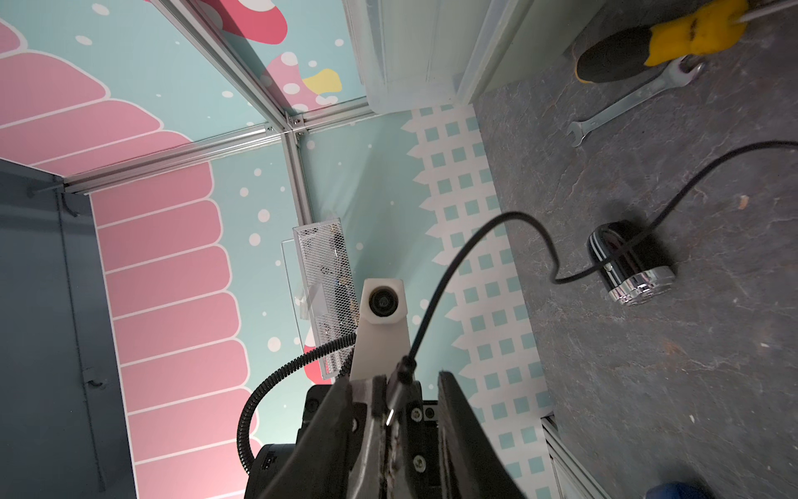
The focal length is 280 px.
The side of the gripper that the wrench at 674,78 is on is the right.
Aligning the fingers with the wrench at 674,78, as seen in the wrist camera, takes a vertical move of 9.6 cm up.
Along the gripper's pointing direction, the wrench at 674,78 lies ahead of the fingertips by 16.3 cm.
